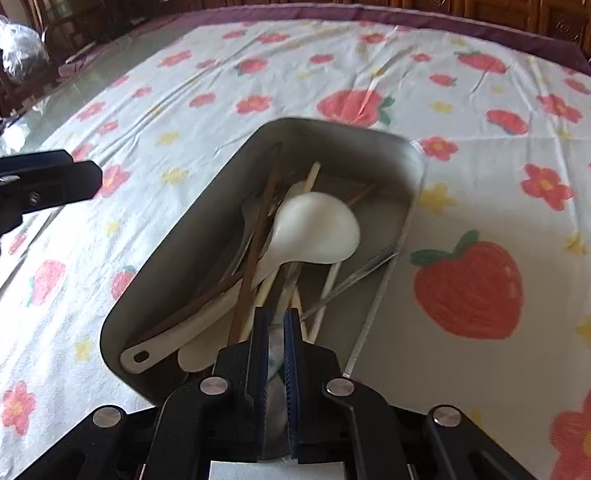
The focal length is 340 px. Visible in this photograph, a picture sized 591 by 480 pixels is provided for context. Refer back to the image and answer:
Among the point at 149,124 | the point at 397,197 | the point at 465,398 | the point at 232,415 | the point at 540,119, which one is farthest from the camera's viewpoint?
the point at 149,124

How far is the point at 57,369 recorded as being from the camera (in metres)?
0.193

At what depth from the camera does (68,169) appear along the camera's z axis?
122 mm

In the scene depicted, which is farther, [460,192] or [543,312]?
[460,192]

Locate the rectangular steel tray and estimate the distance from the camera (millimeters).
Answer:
(336, 133), 239 millimeters

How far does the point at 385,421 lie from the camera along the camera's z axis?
0.209ft

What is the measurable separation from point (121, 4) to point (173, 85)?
152.7 centimetres

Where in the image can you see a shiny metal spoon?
(276, 408)

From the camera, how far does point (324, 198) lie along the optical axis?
8.41 inches

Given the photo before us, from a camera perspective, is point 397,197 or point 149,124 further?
point 149,124

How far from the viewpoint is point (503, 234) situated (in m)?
0.220

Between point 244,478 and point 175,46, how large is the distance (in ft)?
2.327

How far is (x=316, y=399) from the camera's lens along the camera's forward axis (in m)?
0.074

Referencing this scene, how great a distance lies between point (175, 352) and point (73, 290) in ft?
0.426

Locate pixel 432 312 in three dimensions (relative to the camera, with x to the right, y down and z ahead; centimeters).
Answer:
(8.3, 4.4, 19.4)

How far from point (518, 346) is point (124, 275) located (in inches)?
11.03

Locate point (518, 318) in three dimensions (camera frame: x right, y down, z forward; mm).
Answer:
(143, 50, 180)

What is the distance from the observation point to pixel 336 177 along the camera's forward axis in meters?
0.270

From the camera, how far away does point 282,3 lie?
1122mm
